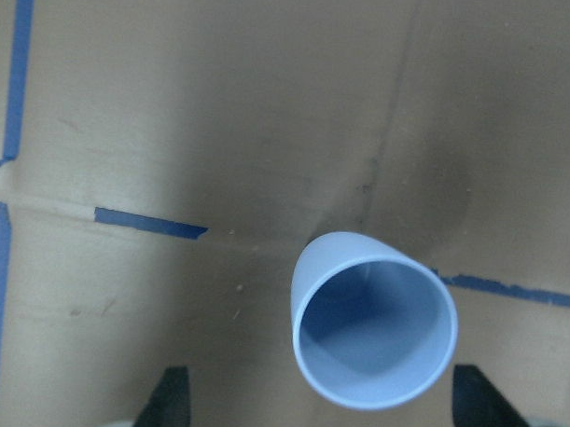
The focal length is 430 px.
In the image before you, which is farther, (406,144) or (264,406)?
(264,406)

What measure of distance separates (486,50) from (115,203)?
0.265 meters

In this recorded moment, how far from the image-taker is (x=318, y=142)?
28.8 cm

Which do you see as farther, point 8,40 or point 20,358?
point 20,358

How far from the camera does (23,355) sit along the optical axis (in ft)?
1.004

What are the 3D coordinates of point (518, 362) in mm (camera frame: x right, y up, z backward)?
(180, -115, -330)

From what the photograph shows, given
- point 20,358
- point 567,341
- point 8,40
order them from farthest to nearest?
1. point 567,341
2. point 20,358
3. point 8,40

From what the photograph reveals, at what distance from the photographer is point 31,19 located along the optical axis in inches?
10.35

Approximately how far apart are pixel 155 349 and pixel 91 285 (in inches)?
2.49

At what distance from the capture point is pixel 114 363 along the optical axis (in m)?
0.311

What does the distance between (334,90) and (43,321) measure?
254mm

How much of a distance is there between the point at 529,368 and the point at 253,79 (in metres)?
0.300

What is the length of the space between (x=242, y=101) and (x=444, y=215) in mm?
160

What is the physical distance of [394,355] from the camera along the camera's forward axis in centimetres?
24.2

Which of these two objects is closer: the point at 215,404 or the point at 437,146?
the point at 437,146

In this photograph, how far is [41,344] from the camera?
0.305 m

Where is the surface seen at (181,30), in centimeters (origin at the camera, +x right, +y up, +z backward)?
(-6.4, 11.4, -26.9)

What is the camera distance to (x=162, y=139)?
0.282 metres

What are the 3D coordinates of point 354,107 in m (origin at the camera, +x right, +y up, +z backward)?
(0.046, 0.070, -0.284)

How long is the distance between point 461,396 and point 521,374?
0.797 feet

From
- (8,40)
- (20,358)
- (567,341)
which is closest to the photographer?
(8,40)

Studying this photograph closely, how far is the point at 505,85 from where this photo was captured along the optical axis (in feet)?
0.941

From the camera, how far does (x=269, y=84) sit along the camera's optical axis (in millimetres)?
278
